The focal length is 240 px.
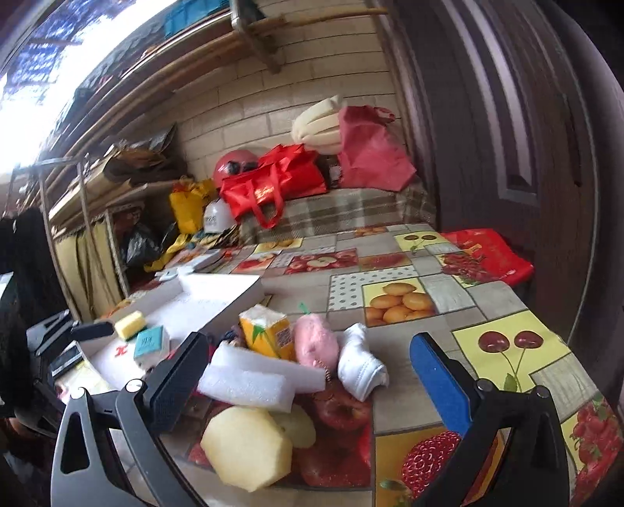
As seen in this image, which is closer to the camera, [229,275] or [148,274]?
[229,275]

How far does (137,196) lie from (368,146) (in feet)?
3.736

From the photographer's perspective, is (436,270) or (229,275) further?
(229,275)

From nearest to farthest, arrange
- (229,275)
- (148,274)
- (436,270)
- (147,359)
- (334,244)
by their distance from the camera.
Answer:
(147,359)
(436,270)
(229,275)
(334,244)
(148,274)

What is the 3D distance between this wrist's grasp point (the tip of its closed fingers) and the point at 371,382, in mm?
88

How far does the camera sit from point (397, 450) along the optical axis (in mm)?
130

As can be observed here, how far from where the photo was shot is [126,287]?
3.351ft

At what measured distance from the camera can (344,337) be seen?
0.766 feet

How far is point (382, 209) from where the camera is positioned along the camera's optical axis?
0.775m

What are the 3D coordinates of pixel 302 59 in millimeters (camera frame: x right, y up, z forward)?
(-36, 1072, 924)

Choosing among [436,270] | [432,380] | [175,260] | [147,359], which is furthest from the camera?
[175,260]

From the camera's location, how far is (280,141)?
1.106 metres

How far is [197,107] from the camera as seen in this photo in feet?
3.547

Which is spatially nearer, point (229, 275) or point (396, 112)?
point (229, 275)

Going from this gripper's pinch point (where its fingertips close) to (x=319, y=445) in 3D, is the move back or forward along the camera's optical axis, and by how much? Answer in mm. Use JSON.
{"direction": "forward", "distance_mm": 21}

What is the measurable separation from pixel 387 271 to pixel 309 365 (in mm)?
281

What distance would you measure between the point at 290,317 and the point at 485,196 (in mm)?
790

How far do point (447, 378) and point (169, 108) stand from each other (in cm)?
172.3

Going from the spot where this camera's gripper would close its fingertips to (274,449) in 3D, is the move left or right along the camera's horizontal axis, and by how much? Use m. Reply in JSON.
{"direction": "left", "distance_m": 0.024}

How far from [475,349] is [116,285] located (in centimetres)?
146.2

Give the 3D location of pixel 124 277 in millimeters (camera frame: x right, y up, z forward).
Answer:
(-998, -75, 1020)

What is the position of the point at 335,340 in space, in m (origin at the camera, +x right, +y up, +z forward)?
(0.024, -0.072, 0.218)

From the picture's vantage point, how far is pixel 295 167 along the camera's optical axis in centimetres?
82.4

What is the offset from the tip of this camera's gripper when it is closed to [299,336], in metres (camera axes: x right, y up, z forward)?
(-0.011, -0.032, 0.090)

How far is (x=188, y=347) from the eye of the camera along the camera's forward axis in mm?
90

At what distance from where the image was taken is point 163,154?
1080 millimetres

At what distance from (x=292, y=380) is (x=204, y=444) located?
89 millimetres
